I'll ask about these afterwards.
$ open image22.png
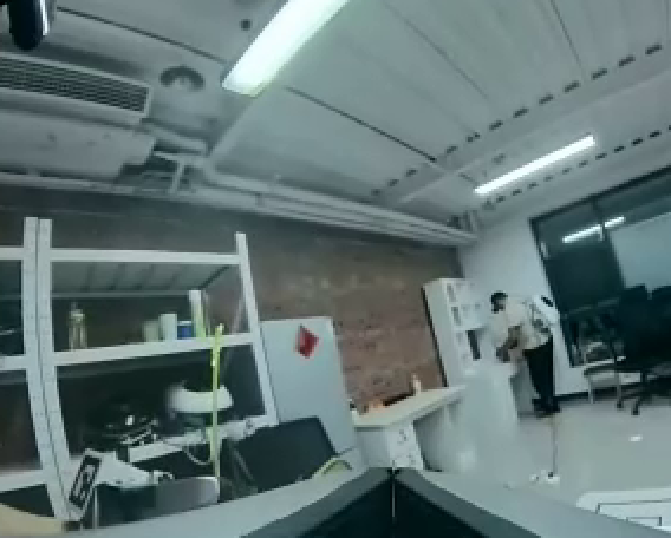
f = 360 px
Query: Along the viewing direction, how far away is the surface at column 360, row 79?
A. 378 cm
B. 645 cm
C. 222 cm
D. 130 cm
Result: C. 222 cm
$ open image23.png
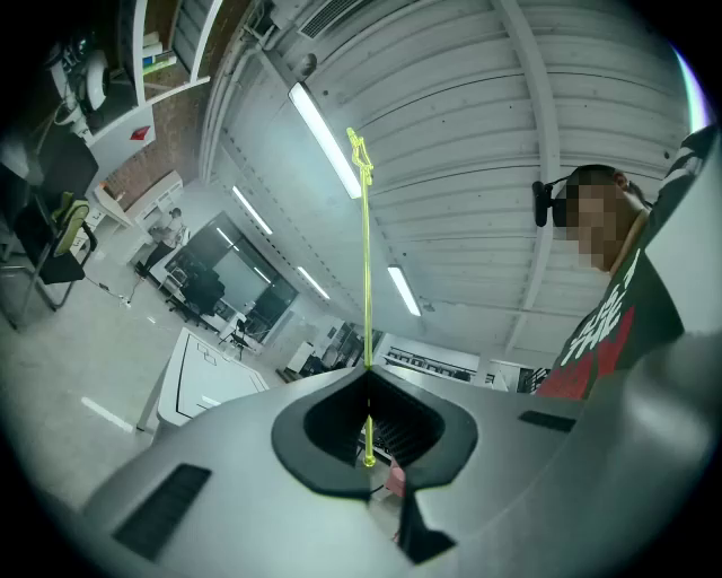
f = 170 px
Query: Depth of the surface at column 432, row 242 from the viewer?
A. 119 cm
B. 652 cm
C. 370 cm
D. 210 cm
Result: D. 210 cm
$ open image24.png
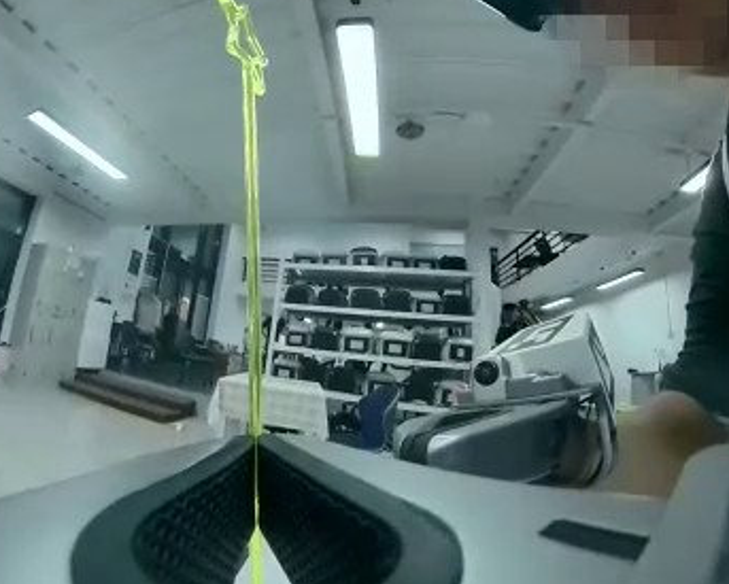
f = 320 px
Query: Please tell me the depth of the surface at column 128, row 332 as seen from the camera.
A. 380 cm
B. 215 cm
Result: A. 380 cm
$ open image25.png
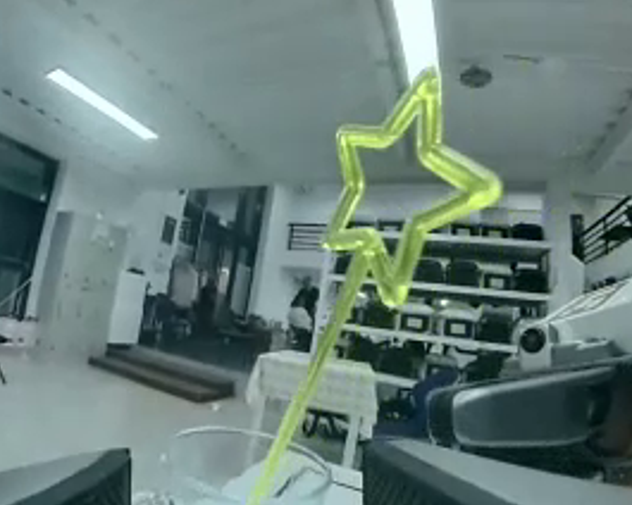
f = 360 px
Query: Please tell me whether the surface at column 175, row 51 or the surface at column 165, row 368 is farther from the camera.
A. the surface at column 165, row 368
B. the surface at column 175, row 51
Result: A. the surface at column 165, row 368
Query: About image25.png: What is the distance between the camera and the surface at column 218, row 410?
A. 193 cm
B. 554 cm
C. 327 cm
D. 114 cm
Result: C. 327 cm
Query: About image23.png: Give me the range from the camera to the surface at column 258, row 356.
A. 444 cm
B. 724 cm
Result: A. 444 cm
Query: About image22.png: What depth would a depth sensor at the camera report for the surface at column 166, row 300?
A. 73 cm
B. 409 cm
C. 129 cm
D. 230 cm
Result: D. 230 cm
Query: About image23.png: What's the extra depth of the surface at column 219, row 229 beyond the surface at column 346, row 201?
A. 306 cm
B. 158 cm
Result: B. 158 cm
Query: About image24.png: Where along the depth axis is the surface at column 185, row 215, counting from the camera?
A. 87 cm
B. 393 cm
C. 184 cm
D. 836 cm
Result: B. 393 cm
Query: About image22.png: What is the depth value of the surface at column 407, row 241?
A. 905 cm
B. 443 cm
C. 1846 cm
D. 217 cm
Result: B. 443 cm
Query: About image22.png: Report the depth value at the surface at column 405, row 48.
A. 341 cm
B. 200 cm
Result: B. 200 cm
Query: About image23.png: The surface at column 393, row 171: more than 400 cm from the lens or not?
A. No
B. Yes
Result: A. No
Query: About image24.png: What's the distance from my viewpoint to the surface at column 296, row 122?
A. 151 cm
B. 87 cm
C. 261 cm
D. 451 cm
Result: C. 261 cm
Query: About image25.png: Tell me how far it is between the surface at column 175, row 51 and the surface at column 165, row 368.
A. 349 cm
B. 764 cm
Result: A. 349 cm
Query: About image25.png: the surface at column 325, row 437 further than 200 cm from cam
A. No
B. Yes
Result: B. Yes
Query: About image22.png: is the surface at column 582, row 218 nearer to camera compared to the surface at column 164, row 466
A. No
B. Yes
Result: A. No
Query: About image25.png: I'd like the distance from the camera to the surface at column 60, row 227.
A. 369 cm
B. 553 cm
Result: A. 369 cm
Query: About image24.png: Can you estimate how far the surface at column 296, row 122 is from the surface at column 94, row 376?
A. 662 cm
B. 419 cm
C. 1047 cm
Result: B. 419 cm
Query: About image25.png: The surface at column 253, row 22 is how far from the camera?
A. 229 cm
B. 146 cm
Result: A. 229 cm
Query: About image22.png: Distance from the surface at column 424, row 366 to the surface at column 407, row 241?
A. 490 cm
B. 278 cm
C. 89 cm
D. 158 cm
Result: D. 158 cm
